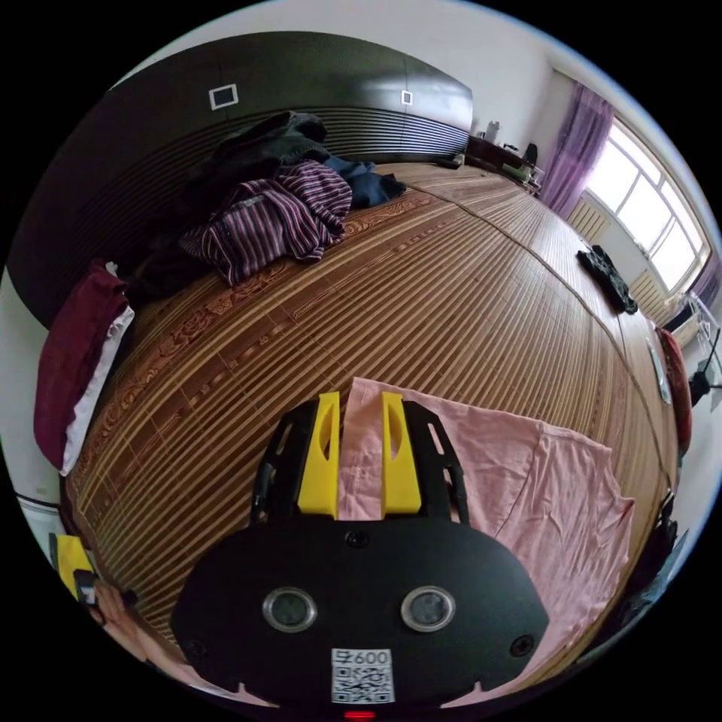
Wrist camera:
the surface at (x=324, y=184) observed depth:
32.0cm
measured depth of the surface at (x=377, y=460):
21.2cm
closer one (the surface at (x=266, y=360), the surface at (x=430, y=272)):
The surface at (x=266, y=360)
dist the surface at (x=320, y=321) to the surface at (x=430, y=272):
20.8cm
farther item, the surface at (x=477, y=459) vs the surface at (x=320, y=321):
The surface at (x=320, y=321)
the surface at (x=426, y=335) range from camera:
27.8cm
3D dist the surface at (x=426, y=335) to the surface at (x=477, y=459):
17.2cm
